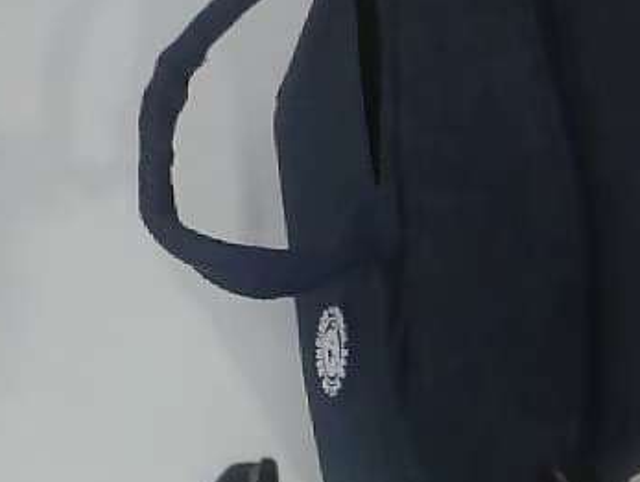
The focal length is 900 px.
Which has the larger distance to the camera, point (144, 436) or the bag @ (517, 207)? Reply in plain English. Of point (144, 436) and the bag @ (517, 207), the more distant from the viewpoint is point (144, 436).
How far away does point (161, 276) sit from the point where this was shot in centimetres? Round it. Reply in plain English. Point (161, 276) is at a depth of 42 cm.
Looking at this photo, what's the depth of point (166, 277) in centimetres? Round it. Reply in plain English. The camera is separated from point (166, 277) by 42 cm.
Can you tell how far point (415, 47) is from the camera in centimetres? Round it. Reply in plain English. Point (415, 47) is at a depth of 25 cm.
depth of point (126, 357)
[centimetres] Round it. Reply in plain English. The camera sees point (126, 357) at a depth of 40 cm.
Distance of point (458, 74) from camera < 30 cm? Yep.
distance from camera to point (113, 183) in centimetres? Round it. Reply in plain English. Point (113, 183) has a depth from the camera of 43 cm.
